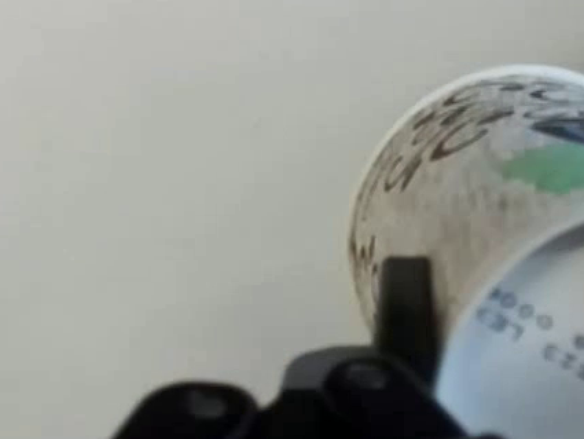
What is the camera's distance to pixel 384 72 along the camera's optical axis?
348 mm

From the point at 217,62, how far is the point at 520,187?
0.664ft

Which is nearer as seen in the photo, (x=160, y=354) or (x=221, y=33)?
(x=221, y=33)

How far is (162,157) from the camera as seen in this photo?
1.199ft

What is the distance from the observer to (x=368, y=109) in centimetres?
35.3

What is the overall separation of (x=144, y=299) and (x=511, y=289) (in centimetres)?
25.0

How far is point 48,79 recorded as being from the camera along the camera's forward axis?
0.361 m

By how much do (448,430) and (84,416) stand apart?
12.16 inches

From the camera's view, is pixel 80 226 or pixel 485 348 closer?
pixel 485 348

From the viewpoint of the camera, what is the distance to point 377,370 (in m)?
0.123

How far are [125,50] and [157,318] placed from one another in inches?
3.92

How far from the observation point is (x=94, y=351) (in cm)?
39.1

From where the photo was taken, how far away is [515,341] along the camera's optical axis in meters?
0.149

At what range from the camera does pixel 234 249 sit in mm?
373

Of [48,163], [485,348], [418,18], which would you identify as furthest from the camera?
[48,163]

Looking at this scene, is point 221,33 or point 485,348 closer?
point 485,348

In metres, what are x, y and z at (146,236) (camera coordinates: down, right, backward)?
(0.006, -0.052, -0.375)

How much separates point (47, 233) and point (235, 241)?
68 millimetres

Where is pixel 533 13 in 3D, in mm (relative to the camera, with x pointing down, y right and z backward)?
(-71, 82, -336)

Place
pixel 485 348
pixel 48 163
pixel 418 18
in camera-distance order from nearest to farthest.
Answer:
pixel 485 348 < pixel 418 18 < pixel 48 163

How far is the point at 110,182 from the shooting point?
1.214ft

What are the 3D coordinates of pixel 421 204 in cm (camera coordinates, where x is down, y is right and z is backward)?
(-0.3, 2.5, -19.6)
